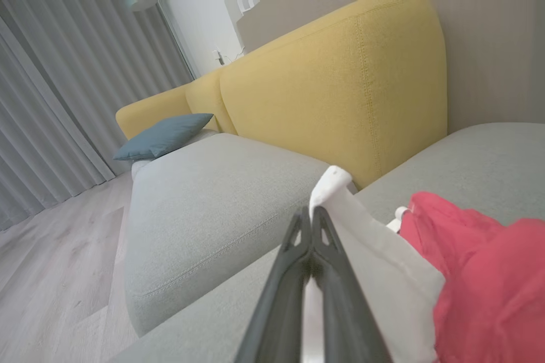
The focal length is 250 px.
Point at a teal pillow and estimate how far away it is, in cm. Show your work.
Pixel: (160, 139)
Opposite edges: (118, 160), (211, 113)
Size in the image = √((211 − 118)² + (160 − 113)²) = 104 px
Actual size ≈ 61.3 cm
Distance = focal length × actual size ÷ size in the image = 250 × 61.3 ÷ 104 = 147.4 cm
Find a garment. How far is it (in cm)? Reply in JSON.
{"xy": [535, 304], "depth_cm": 16.7}
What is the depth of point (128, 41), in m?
2.70
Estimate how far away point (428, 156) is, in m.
0.50
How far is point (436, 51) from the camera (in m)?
0.57
